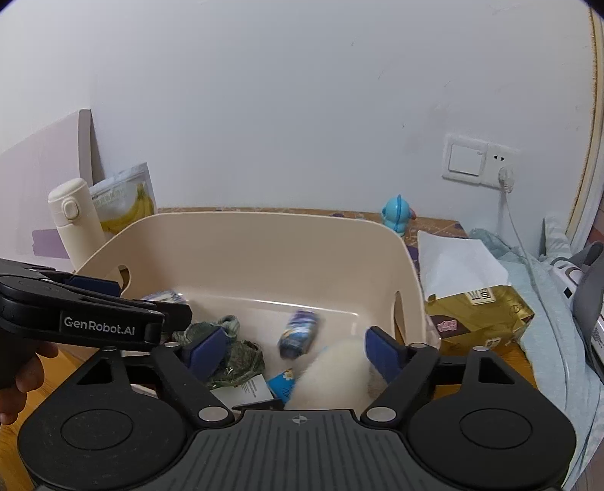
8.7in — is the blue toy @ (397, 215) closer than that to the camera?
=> no
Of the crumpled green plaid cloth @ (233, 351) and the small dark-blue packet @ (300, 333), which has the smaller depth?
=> the crumpled green plaid cloth
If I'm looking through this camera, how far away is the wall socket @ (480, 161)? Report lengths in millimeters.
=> 461mm
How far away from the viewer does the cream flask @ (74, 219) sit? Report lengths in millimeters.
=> 275mm
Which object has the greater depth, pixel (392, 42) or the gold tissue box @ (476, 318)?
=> pixel (392, 42)
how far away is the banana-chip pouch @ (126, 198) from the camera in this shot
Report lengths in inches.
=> 15.4in
